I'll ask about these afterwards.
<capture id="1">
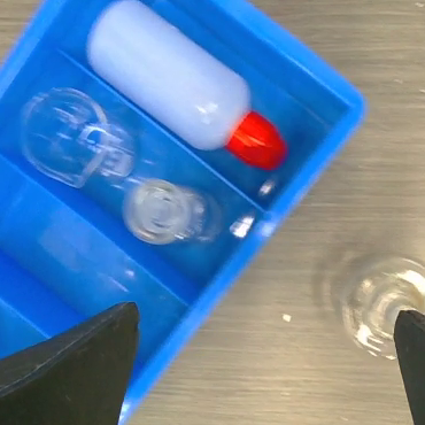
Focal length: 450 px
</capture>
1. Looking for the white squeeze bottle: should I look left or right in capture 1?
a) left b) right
a
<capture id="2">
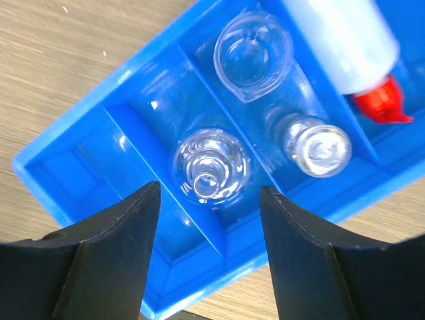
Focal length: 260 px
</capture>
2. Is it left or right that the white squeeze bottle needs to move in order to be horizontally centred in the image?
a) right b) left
b
